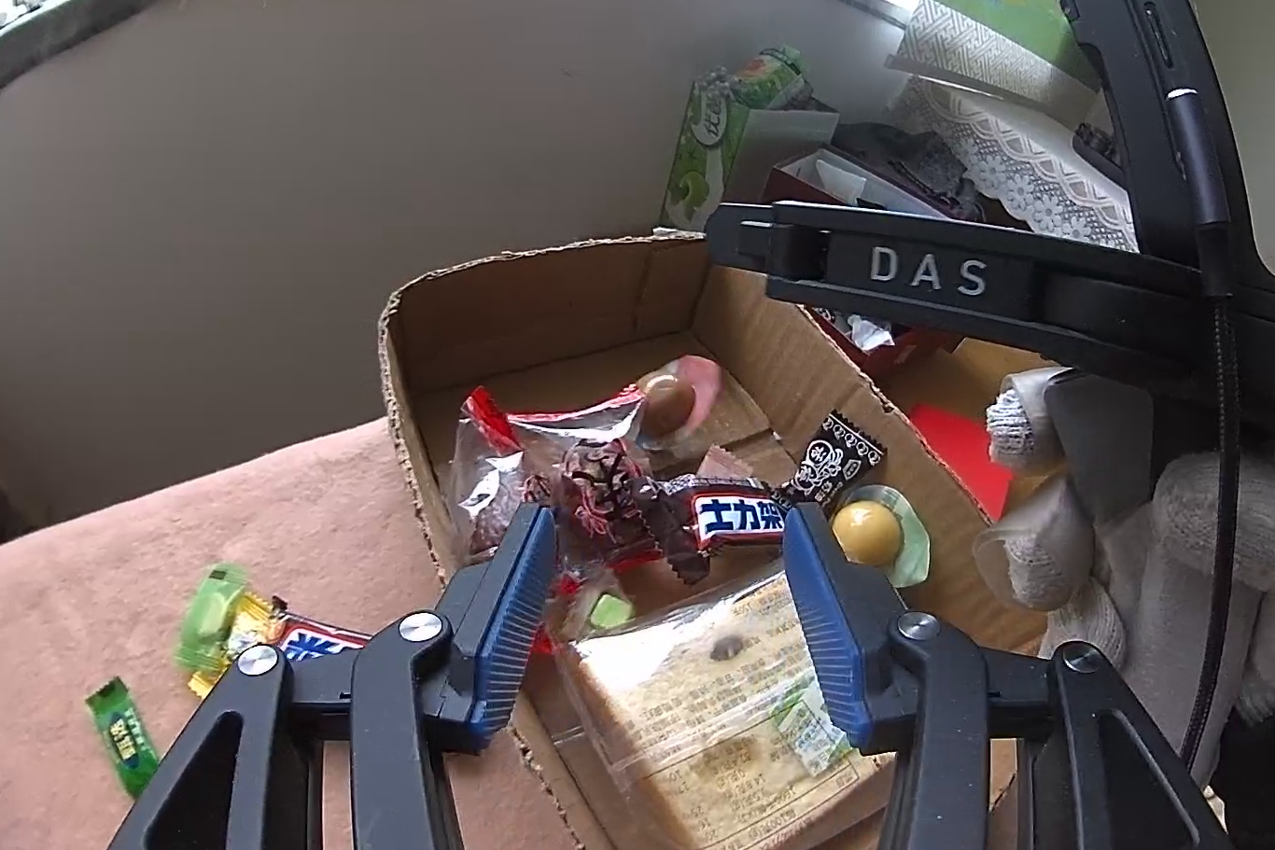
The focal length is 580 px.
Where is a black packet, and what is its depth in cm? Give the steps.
Location: (833, 457)
Edge pixels: (803, 450), (850, 486)
Size in the image = sqrt((850 - 803)**2 + (486 - 450)**2) = 59 px
Real size ~ 2.5 cm
Distance from the camera = focal length * real size / size in the image = 580 * 2.5 / 59 = 24.6 cm
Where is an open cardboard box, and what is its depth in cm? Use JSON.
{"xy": [532, 308], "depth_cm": 25.0}
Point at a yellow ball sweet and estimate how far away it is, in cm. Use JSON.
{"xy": [867, 529], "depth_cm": 21.2}
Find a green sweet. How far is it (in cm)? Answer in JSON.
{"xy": [208, 606], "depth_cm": 14.7}
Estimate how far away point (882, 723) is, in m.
0.063
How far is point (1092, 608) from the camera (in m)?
0.103
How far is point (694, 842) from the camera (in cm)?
11.6
